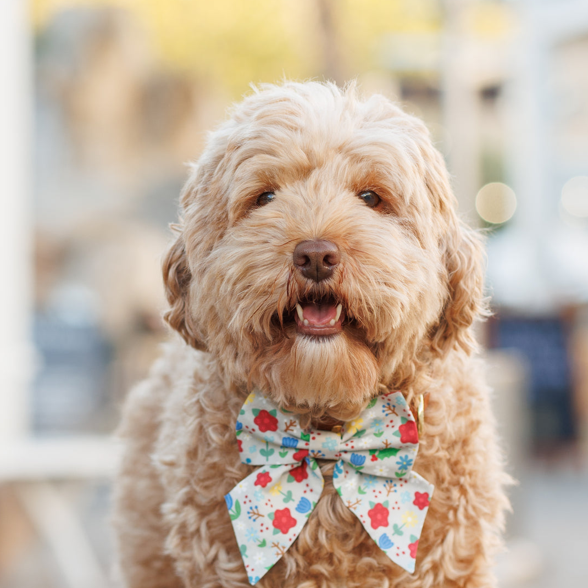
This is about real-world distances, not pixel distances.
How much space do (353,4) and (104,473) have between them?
67.8 feet

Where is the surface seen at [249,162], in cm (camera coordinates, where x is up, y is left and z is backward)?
(23, 8, -189)

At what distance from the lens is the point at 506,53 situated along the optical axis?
29805 mm

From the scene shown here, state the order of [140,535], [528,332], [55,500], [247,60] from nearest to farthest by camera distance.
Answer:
[140,535]
[55,500]
[528,332]
[247,60]

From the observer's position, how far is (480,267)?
80.6 inches

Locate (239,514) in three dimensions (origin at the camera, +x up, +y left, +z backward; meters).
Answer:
(-0.40, 0.10, -1.97)

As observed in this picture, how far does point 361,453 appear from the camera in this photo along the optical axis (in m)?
1.98

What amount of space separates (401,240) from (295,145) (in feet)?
0.81

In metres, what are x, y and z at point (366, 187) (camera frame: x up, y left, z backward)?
(0.19, -0.13, -1.91)

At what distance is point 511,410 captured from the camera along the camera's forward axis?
25.7 feet

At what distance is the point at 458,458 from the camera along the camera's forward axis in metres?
2.05

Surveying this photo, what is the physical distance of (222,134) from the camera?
2.04 metres

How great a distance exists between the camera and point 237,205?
193 centimetres

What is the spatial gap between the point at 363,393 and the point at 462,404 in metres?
0.30

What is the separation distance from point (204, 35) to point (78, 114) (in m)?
11.8

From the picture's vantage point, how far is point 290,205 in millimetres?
1859

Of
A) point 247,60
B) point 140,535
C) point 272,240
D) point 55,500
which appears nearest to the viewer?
point 272,240

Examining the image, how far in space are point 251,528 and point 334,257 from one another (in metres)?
0.52

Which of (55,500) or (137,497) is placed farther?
(55,500)

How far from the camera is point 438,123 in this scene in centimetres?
1737

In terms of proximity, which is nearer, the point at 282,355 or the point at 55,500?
the point at 282,355

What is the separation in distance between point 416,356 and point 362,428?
179 mm

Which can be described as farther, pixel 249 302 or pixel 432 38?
pixel 432 38
